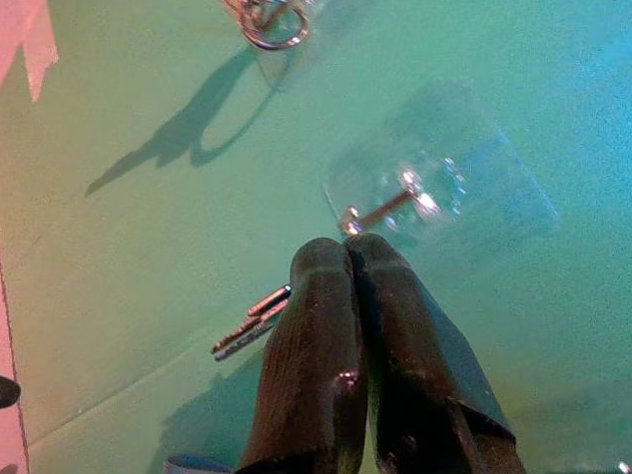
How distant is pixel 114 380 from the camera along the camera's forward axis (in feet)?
0.665

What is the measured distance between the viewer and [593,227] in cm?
9.3

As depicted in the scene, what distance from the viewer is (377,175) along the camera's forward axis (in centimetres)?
12.5

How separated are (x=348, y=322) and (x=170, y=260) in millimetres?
139

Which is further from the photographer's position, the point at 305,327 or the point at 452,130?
the point at 452,130

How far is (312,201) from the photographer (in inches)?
5.47

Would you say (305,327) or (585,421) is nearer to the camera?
(305,327)

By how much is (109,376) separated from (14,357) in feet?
0.411

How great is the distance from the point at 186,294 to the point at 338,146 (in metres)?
0.093

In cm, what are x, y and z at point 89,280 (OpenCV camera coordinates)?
(-12.6, 2.4, 22.5)

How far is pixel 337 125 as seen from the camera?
0.135 metres

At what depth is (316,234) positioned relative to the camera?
13.6 cm

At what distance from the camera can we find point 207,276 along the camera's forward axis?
0.168 m

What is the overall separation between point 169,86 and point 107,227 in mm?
83

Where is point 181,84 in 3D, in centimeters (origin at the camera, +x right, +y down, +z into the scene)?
(-6.3, -7.2, 18.8)

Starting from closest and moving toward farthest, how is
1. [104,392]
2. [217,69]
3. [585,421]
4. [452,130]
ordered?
[585,421]
[452,130]
[217,69]
[104,392]

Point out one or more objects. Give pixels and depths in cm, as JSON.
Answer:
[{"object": "hook", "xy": [375, 215], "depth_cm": 12.4}]

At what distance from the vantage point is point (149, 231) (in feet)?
0.640
